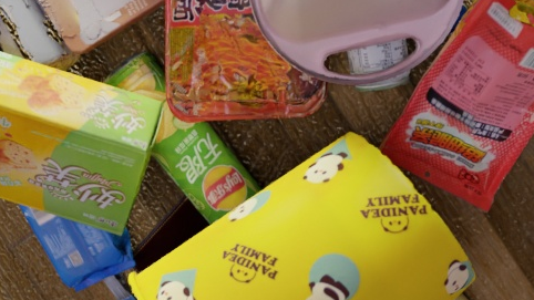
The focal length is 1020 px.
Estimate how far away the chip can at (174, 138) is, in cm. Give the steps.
Edge pixels: (121, 65), (236, 207)
Physical size parallel to the image plane ≈ 19.4 cm
Size in the image = sqrt((236 - 121)^2 + (207 - 65)^2) = 183 px
Depth = focal length * physical size / size in the image = 1020 * 19.4 / 183 = 108.1 cm
